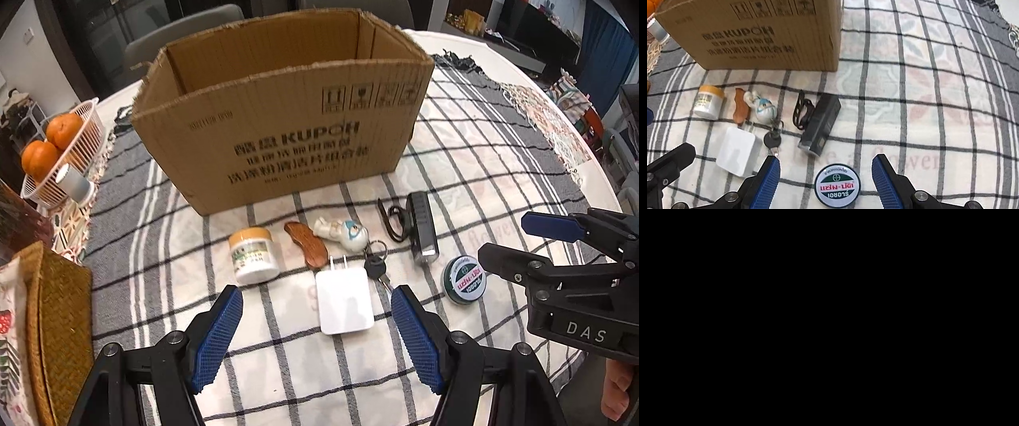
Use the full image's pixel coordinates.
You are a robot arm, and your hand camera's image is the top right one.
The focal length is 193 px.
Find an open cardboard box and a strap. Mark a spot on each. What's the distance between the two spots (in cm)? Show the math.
Open cardboard box: at (766, 26), depth ≈ 17.7 cm
Strap: at (797, 114), depth ≈ 23.1 cm
Gap in the image plane ≈ 9.6 cm
Depth gap = 23.1 − 17.7 = 5.4 cm
Distance = √(gap in the image plane² + depth gap²) = √(9.6² + 5.4²) = 11.0 cm
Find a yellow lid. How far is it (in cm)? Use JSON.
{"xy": [711, 90], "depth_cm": 22.6}
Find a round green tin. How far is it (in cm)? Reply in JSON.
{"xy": [838, 185], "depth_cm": 18.5}
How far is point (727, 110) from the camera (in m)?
0.251
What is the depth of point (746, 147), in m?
0.205
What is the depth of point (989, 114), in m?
0.208
